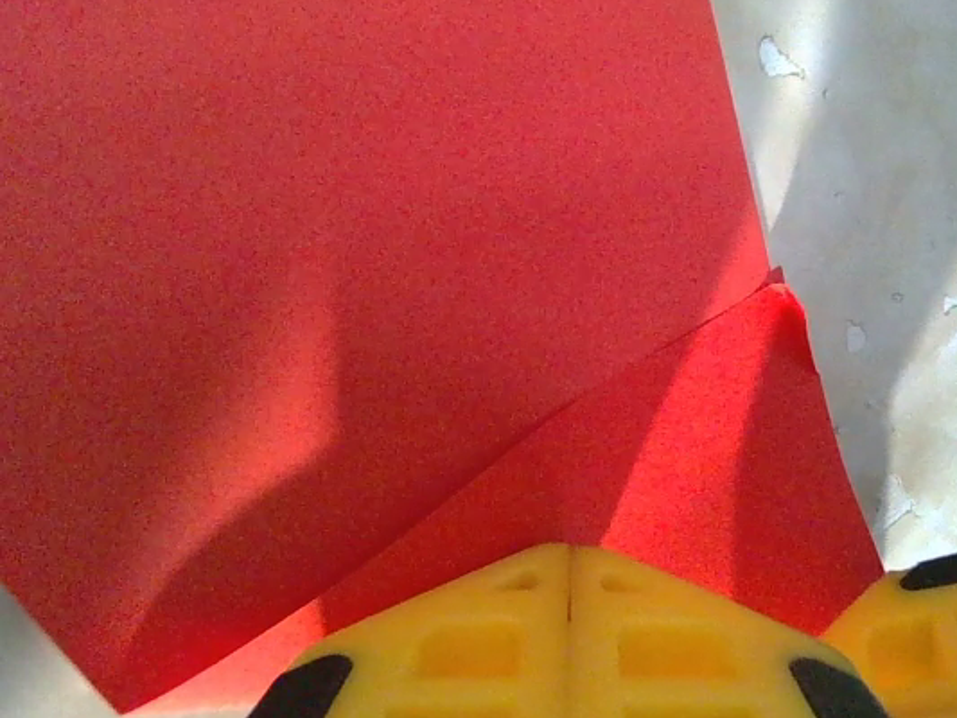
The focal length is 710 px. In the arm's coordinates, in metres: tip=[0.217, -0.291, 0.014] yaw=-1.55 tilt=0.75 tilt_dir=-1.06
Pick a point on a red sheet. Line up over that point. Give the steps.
Red sheet: at (372, 167)
Going straight down, the gripper lands at: (562, 579)
Gap right in the picture: about -0.025 m
Gap up in the picture: about 0.053 m
Picture right, in the arm's axes = (cos(yaw), sin(yaw)) = (cos(-1.55), sin(-1.55)) = (0.021, -1.000)
Picture up, in the arm's axes = (-sin(yaw), cos(yaw)) = (1.000, 0.021)
Move = gap right * picture right + gap up * picture up = -0.025 * (0.021, -1.000) + 0.053 * (1.000, 0.021) = (0.052, 0.026) m
Goal = tip + move = (0.217, -0.291) + (0.052, 0.026) = (0.269, -0.265) m
Distance to move = sqrt(0.052^2 + 0.026^2) = 0.058 m
Lined up already (within 0.02 m)? 0.058 >= 0.02, so no
